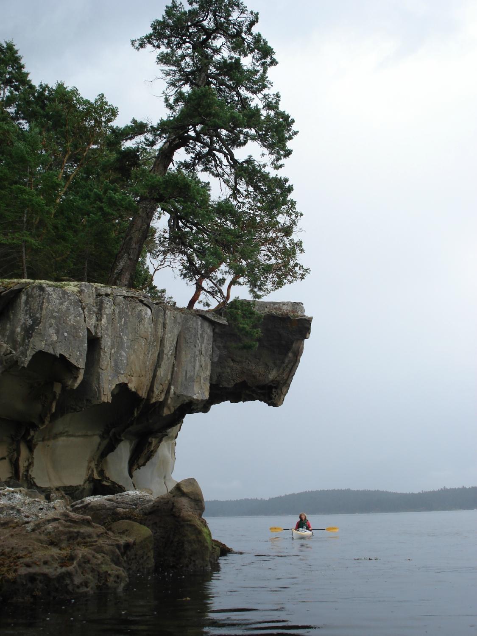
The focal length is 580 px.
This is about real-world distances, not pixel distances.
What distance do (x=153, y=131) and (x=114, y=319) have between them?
956 centimetres

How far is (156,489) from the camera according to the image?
2712 centimetres

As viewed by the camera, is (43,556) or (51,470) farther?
(51,470)

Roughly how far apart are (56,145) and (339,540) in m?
29.8

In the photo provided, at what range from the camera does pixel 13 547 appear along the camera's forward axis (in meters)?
11.7

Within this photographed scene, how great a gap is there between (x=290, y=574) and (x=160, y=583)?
16.5ft

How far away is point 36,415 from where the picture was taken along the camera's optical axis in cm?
2016

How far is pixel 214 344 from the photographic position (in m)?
24.7

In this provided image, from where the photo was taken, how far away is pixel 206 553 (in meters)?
16.9

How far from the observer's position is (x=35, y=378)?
63.8ft

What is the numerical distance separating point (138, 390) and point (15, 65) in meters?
24.2

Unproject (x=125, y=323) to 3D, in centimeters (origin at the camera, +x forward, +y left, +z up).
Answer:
(2014, 392, -18)

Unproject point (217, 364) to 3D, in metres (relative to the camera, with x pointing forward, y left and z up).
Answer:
(25.05, 0.92, -2.03)

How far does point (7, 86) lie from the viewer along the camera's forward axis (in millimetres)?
33938

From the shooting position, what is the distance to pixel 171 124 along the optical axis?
963 inches

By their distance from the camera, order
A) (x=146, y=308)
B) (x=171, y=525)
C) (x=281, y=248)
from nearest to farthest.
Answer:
(x=171, y=525) < (x=146, y=308) < (x=281, y=248)

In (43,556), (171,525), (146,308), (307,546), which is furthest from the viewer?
(307,546)

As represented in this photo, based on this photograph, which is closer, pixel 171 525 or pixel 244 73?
pixel 171 525

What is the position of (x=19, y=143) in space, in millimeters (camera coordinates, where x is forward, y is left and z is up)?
(23344, 8824, 7020)

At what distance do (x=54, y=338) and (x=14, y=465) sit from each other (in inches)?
223

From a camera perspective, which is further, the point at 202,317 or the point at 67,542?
the point at 202,317

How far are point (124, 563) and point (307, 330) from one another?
14.0 meters

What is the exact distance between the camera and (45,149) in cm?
2966
